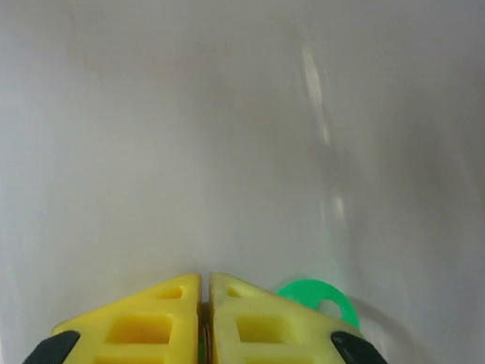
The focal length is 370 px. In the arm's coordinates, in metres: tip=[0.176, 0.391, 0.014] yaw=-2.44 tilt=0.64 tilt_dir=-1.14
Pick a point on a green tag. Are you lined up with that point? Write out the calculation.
Green tag: pixel (320, 298)
Spot straight below the gripper: (204, 290)
Offset right in the picture ~ 0.031 m
Offset up in the picture ~ -0.003 m
Picture right, in the arm's axes = (cos(yaw), sin(yaw)) = (cos(-2.44), sin(-2.44)) = (-0.764, -0.645)
Picture up, in the arm's axes = (-sin(yaw), cos(yaw)) = (0.645, -0.764)
Move = offset right * picture right + offset up * picture up = 0.031 * (-0.764, -0.645) + (-0.003) * (0.645, -0.764) = (-0.026, -0.018) m
New position = tip + move = (0.176, 0.391) + (-0.026, -0.018) = (0.150, 0.373) m
Distance to move = sqrt((-0.026)**2 + (-0.018)**2) = 0.032 m
Lined up (within 0.02 m)? 0.032 >= 0.02, so no
